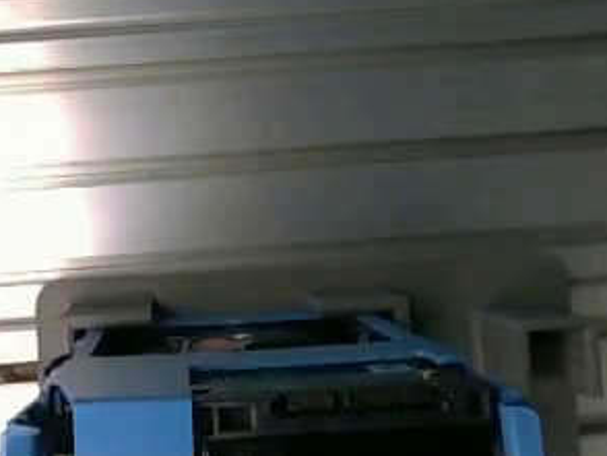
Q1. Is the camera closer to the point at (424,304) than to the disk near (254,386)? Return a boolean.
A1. False

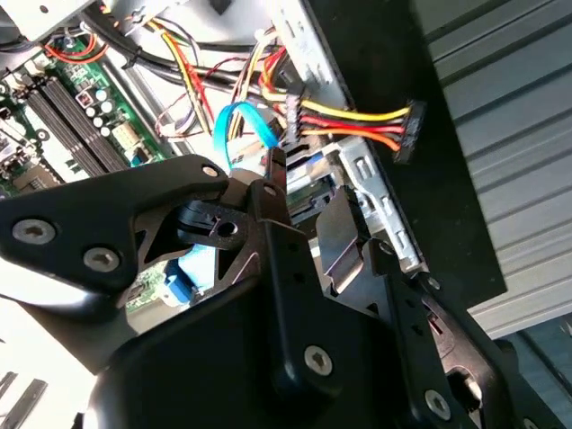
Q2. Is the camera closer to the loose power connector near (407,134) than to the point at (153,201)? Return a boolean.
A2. False

